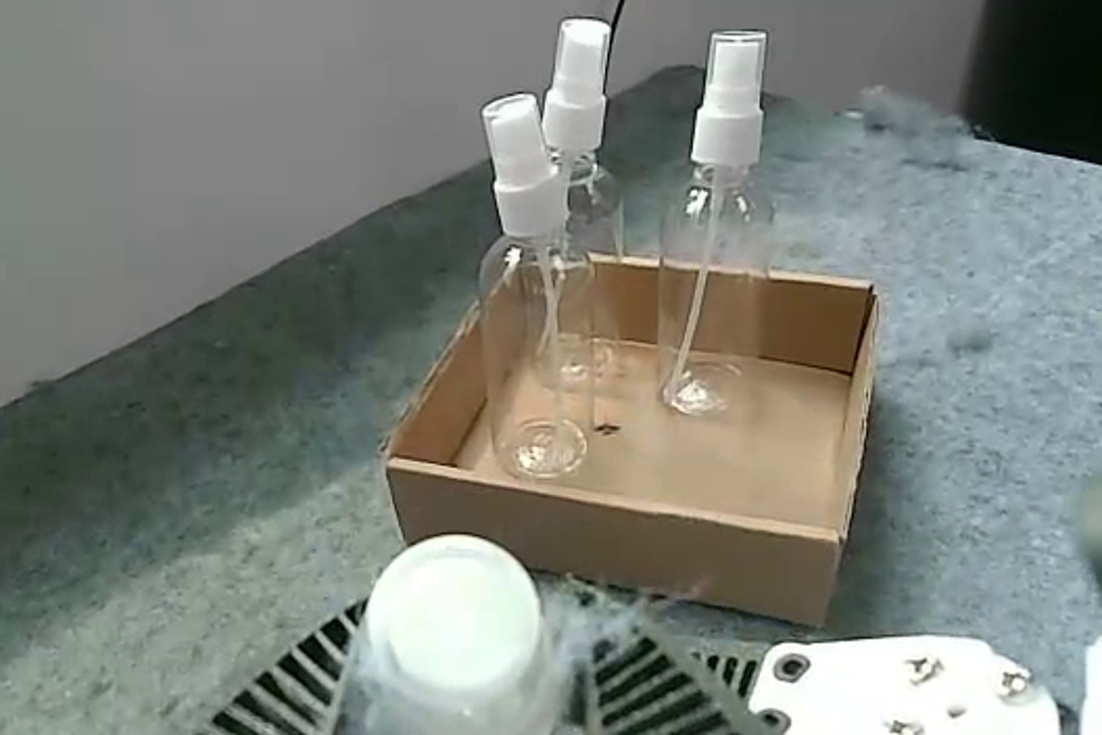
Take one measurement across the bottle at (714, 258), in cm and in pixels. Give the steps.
True span ~ 14.7 cm
Edge pixels: (705, 413), (729, 32)
Span in pixels = sqrt((729 - 705)**2 + (413 - 32)**2) = 382 px
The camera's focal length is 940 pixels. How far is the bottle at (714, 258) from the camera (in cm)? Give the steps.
Distance = focal length * true span / span in pixels = 940 * 14.7 / 382 = 36.2 cm
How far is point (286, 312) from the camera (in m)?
0.49
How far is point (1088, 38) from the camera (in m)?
1.07
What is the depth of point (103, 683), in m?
0.33
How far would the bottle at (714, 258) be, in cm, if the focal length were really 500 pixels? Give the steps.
Distance = focal length * true span / span in pixels = 500 * 14.7 / 382 = 19.2 cm
